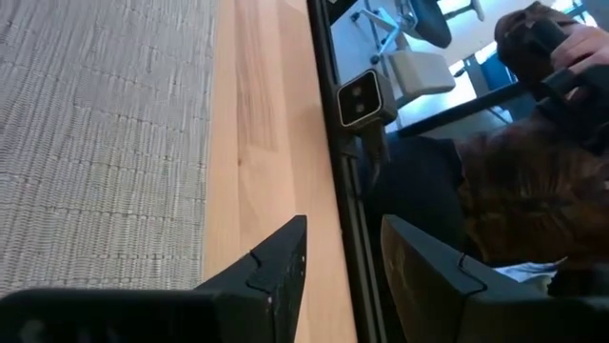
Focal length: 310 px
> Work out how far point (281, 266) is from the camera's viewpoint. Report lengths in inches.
2.6 inches.
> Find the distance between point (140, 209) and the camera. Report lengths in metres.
0.167 metres.
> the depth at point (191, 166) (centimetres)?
19.5 centimetres.
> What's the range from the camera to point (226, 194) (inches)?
8.1 inches.
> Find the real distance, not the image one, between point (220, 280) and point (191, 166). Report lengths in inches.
5.8 inches.
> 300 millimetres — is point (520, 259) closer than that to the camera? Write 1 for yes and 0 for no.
0
